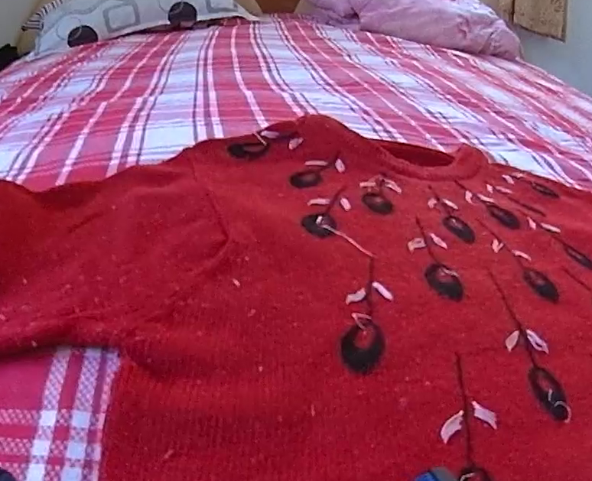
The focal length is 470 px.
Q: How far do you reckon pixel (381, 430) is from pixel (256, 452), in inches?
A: Around 1.8 in, point to point.
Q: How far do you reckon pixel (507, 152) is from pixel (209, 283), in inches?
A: Around 14.4 in, point to point.
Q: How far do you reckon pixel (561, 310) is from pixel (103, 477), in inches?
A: Around 9.2 in, point to point.
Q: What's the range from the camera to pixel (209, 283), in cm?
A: About 21.8 cm.
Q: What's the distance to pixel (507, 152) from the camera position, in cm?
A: Around 44.6 cm.
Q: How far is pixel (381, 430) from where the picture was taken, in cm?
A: Somewhere near 15.5 cm.
